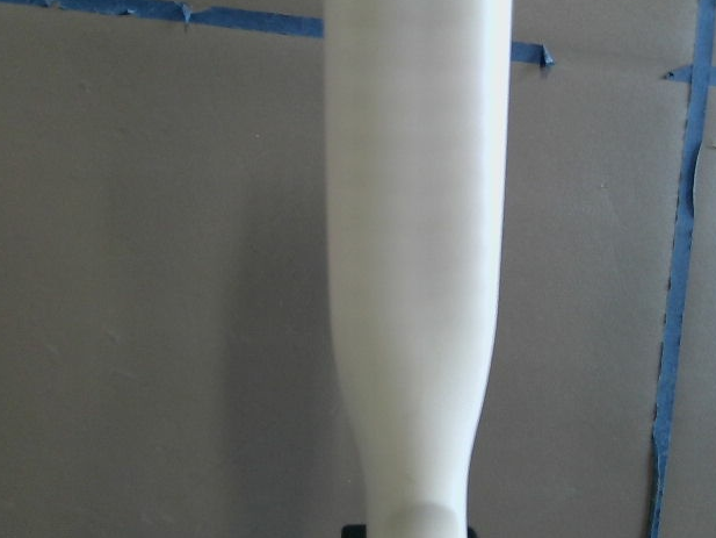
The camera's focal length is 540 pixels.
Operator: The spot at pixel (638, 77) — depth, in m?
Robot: 0.284 m
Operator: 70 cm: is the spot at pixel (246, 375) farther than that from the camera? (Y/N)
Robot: N
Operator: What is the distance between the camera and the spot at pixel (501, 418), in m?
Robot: 0.284 m
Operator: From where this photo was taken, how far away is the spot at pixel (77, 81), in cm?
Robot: 27.3 cm
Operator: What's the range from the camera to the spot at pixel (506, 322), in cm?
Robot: 28.3 cm
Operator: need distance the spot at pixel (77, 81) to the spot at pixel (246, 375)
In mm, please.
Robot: 173 mm
